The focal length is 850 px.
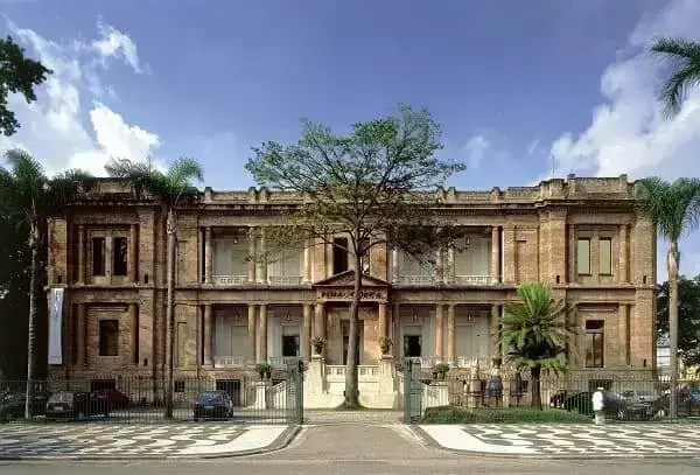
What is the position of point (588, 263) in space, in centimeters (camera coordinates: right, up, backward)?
(1414, -152, -5034)

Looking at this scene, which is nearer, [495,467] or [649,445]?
[495,467]

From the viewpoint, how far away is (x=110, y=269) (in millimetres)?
50812

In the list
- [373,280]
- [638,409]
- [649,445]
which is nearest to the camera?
[649,445]

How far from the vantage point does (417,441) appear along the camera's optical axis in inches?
926

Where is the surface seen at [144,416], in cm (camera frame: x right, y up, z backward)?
(-811, -703, -3347)

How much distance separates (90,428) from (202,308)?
22.7 metres

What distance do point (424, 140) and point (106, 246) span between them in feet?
72.6

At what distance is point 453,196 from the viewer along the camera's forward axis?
5097cm

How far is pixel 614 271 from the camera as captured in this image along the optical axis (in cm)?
5034

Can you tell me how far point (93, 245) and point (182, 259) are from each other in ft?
17.5

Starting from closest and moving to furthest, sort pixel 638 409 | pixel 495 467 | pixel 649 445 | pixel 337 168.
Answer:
pixel 495 467 < pixel 649 445 < pixel 638 409 < pixel 337 168

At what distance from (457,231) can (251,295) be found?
14.0 metres

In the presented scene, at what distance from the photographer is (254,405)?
4072 centimetres

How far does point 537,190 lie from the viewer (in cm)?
5084

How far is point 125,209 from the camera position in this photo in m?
50.7

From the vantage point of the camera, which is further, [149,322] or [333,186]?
[149,322]

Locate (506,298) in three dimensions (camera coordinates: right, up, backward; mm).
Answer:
(9335, -3609, -50531)

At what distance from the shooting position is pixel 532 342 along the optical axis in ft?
120

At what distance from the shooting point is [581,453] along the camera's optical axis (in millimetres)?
20422

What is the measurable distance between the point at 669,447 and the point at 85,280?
1484 inches

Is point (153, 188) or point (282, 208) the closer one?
point (153, 188)

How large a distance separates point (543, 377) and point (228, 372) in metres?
18.4
